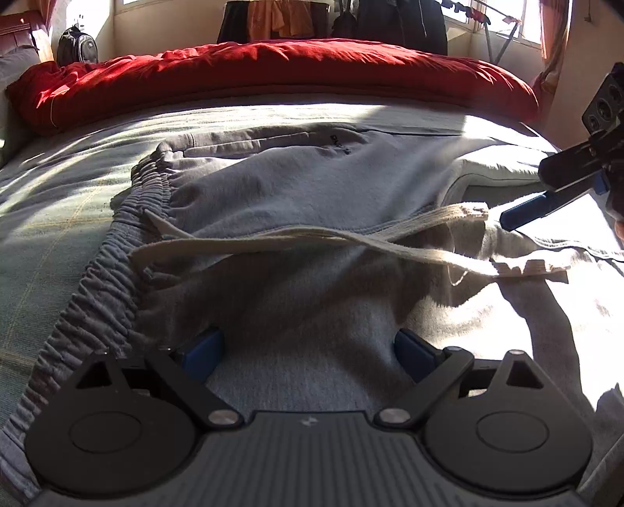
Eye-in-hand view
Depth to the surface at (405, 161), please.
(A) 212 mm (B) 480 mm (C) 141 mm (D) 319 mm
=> D
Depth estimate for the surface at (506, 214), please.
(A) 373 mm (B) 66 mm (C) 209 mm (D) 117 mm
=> C
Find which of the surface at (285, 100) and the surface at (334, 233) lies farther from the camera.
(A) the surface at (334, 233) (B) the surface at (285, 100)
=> B
